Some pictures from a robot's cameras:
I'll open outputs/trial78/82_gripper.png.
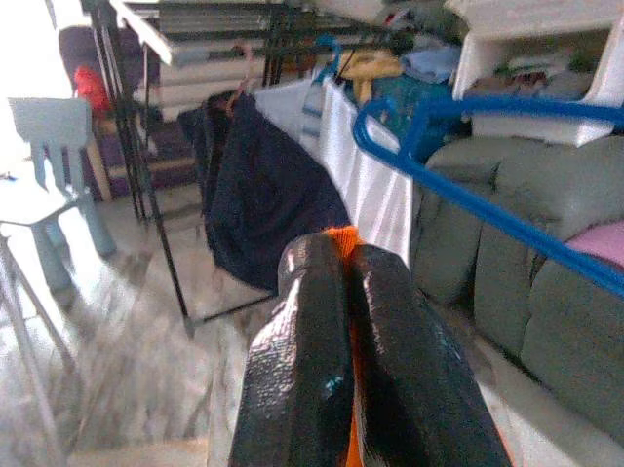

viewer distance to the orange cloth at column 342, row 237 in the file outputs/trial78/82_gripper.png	9.7 centimeters
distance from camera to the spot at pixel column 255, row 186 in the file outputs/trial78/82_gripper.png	66.5 centimeters
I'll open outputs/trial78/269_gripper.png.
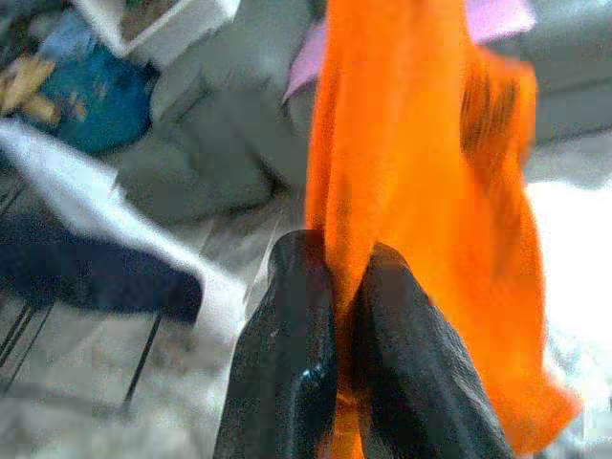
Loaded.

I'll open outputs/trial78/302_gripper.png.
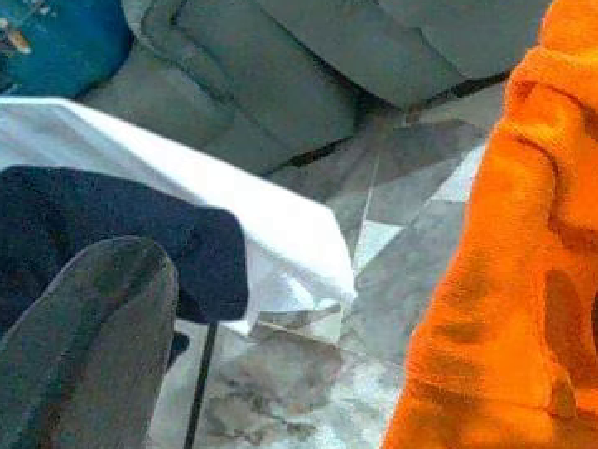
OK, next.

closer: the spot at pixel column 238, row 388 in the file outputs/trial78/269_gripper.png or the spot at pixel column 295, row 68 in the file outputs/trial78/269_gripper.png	the spot at pixel column 238, row 388 in the file outputs/trial78/269_gripper.png
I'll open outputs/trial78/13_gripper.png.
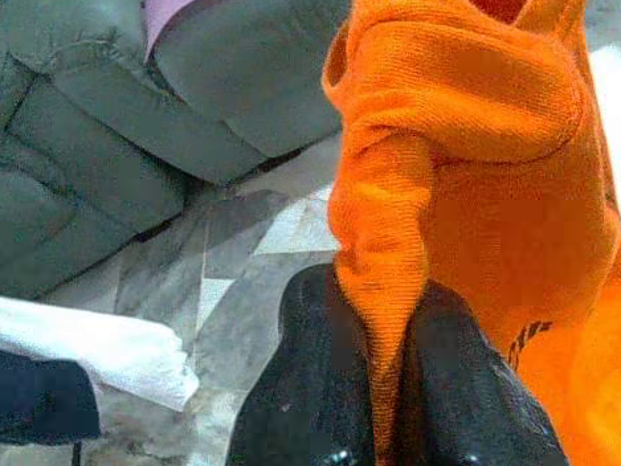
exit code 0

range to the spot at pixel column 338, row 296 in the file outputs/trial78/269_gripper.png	7.0 centimeters
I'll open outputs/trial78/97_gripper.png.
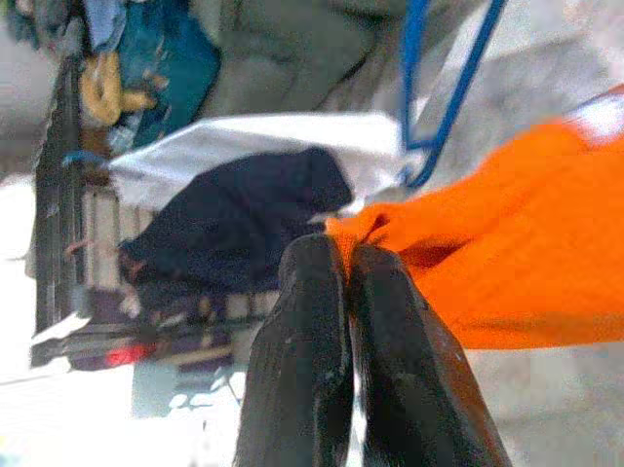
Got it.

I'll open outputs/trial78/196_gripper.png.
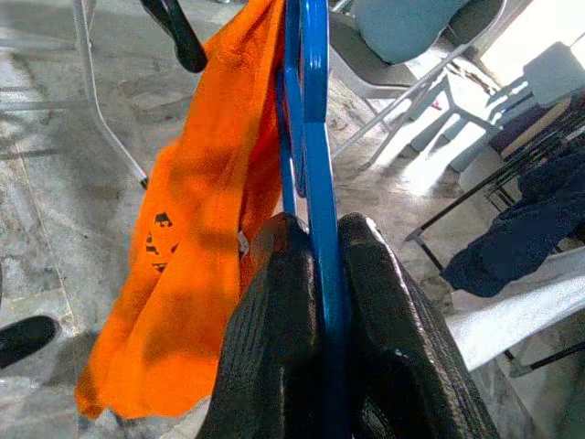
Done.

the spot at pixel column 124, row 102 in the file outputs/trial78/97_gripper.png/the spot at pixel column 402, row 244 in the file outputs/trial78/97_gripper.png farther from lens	the spot at pixel column 124, row 102 in the file outputs/trial78/97_gripper.png
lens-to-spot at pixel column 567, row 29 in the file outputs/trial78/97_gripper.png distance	76.0 centimeters
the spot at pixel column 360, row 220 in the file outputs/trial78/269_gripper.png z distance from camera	6.7 centimeters
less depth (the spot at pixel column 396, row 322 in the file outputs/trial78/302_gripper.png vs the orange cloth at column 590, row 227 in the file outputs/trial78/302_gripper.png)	the orange cloth at column 590, row 227 in the file outputs/trial78/302_gripper.png
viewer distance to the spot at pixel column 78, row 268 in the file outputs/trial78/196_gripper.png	78.0 centimeters
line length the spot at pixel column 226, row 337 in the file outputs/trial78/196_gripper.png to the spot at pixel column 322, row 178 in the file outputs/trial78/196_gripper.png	3.8 centimeters
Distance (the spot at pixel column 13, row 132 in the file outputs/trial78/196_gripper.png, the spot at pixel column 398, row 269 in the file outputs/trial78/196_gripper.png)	108.2 centimeters
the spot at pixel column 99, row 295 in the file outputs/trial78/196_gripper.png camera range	76.9 centimeters
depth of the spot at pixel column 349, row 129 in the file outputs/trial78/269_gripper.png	6.5 centimeters
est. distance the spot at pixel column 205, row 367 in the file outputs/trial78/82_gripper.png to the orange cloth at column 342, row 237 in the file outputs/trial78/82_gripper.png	105.2 centimeters
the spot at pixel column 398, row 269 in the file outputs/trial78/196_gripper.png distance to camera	6.7 centimeters
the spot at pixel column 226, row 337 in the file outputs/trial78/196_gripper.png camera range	6.3 centimeters
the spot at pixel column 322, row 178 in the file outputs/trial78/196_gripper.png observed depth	8.0 centimeters
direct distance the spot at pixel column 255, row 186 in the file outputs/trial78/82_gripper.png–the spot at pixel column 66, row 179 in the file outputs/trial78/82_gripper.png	103.4 centimeters
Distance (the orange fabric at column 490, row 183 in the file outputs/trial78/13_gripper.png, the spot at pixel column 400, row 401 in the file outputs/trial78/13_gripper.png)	5.0 centimeters
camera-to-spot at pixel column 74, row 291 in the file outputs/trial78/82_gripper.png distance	128.4 centimeters
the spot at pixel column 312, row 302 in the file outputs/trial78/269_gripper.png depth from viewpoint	6.2 centimeters
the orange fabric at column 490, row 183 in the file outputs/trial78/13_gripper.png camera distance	10.4 centimeters
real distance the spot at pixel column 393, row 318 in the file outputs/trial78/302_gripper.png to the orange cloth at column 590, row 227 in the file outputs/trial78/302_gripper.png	96.4 centimeters
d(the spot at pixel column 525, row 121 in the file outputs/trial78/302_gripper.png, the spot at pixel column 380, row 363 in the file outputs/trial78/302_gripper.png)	96.1 centimeters
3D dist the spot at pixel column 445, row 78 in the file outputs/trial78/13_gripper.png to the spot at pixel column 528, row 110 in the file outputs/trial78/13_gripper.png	1.8 centimeters
